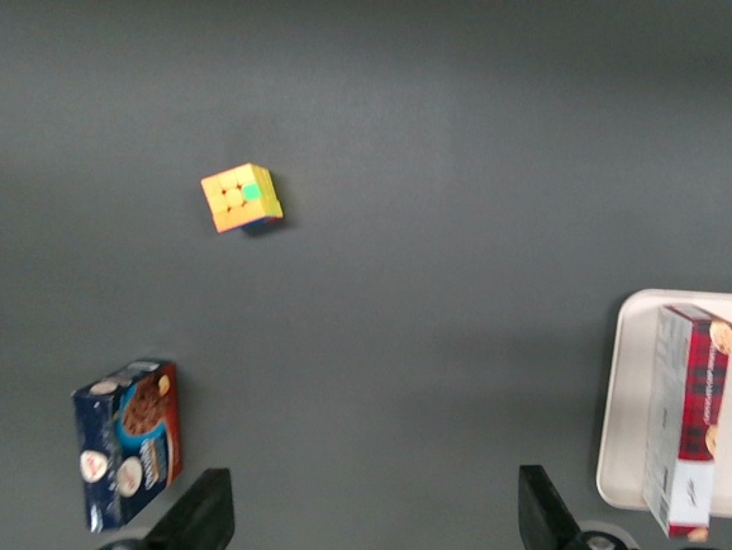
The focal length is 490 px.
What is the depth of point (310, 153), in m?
0.553
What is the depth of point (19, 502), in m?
0.671
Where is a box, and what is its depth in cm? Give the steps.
Position in the image: (127, 412)
Edge pixels: (122, 369), (137, 512)
Span in the image = √((137 − 122)² + (512 − 369)²) = 144 px
Real span ≈ 16.3 cm
Depth = focal length × real span ÷ span in the image = 490 × 16.3 ÷ 144 = 55.5 cm
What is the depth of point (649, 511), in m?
0.602
